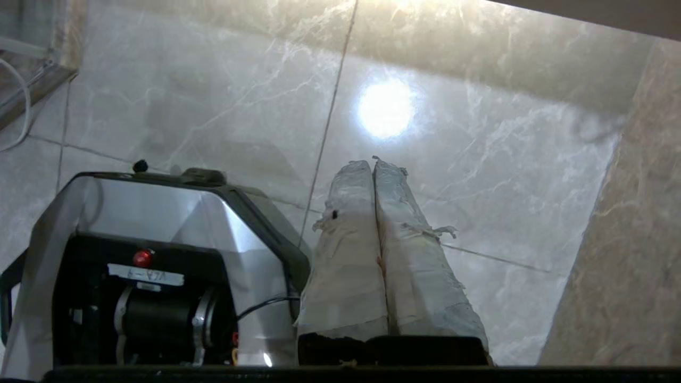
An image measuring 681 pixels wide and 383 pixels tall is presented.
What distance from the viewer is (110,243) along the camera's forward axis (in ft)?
1.649

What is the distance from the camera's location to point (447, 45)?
0.638 m

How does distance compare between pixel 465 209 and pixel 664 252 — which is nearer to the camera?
pixel 664 252

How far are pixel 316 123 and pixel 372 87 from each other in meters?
0.129

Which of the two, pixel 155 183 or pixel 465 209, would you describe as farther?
pixel 465 209

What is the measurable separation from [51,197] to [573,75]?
1.065 metres

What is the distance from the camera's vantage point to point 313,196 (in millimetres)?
714

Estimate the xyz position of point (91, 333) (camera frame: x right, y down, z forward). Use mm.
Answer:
(-411, 232, 554)

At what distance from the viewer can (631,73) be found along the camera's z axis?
603mm

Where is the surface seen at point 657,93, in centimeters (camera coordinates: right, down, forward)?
(52.1, -16.2, 56.4)

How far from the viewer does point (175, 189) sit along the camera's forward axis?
0.480 meters

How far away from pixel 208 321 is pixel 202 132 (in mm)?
373

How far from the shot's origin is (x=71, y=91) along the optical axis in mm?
694

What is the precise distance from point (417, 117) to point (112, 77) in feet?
2.029

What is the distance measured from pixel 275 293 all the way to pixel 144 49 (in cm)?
54.3

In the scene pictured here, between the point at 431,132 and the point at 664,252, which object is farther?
the point at 431,132

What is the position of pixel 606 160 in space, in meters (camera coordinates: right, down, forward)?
(0.483, -0.057, 0.624)

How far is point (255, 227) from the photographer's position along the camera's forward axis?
1.681ft

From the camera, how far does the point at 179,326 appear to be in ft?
1.756

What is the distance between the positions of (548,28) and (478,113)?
0.616ft

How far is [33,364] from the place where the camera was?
0.548m
